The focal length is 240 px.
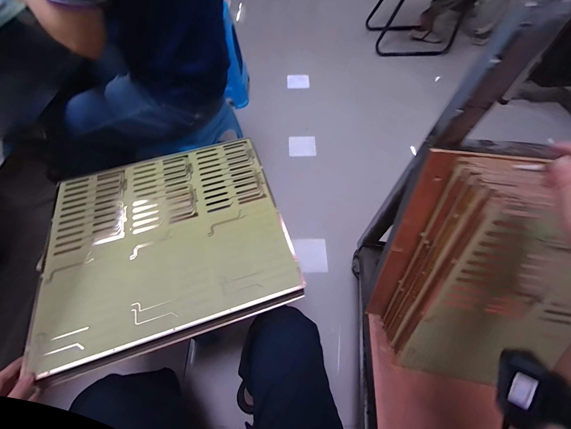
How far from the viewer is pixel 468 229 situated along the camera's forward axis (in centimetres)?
36.7

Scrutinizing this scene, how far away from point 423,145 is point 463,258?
20.0cm

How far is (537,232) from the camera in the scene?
339 mm

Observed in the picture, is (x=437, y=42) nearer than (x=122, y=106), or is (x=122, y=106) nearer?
(x=122, y=106)

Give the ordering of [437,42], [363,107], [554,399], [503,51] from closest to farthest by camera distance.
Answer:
[554,399] → [503,51] → [437,42] → [363,107]

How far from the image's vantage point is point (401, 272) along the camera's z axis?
52.8 centimetres

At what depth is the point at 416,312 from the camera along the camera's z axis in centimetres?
49.2

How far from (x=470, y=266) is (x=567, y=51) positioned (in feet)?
5.54

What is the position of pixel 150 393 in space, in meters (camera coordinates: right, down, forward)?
(-0.355, 0.467, 0.637)

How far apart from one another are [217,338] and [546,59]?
2.09m

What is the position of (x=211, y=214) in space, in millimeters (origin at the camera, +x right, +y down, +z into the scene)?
(-168, -1, 546)

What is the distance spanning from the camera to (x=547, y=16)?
0.24 metres

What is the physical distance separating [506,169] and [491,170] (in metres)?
0.02

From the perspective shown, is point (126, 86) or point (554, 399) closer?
point (554, 399)

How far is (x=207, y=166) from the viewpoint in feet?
2.03

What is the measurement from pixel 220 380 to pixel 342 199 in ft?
7.69

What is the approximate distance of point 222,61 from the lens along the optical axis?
62.0 cm

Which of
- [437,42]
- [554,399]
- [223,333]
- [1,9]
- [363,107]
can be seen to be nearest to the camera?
[554,399]

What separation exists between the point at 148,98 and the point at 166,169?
17.9 cm

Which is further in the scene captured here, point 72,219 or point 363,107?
point 363,107

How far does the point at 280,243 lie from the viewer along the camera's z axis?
505mm

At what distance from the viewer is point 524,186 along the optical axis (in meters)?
0.34

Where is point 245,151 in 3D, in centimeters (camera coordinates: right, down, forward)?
(-10.6, -16.8, 64.5)
